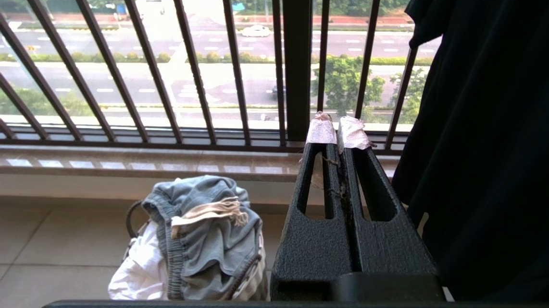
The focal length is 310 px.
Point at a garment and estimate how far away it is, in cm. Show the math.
Location: (212, 254)
Opposite edges: (160, 250), (261, 222)
Apparent size = √((261 − 160)² + (250 − 222)²) = 105 px
True size ≈ 25.1 cm
Depth = focal length × true size ÷ apparent size = 310 × 25.1 ÷ 105 = 74.1 cm
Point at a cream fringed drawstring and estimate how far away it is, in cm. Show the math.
Location: (223, 208)
Opposite edges: (171, 223), (240, 210)
Apparent size = √((240 − 171)² + (223 − 210)²) = 70 px
True size ≈ 16.7 cm
Depth = focal length × true size ÷ apparent size = 310 × 16.7 ÷ 70 = 74.0 cm
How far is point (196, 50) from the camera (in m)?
1.07
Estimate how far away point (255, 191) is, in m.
1.28
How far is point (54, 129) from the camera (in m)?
1.30
